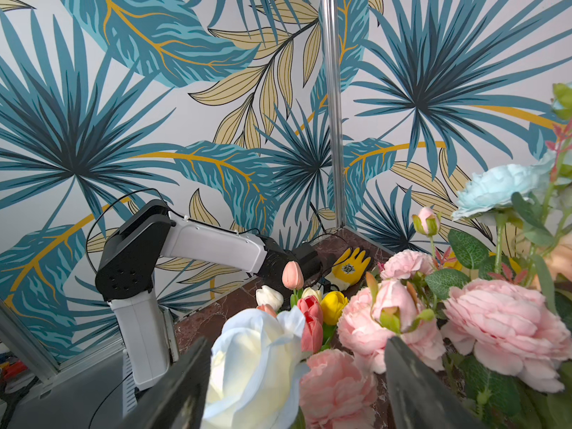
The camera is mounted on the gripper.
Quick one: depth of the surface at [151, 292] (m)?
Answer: 0.405 m
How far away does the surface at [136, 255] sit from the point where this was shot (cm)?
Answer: 35.2 cm
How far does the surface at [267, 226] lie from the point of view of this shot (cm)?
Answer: 89.9 cm
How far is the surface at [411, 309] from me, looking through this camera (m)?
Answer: 0.140 m
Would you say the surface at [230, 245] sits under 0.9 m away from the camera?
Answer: yes
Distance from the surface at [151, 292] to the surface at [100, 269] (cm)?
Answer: 8.8 cm
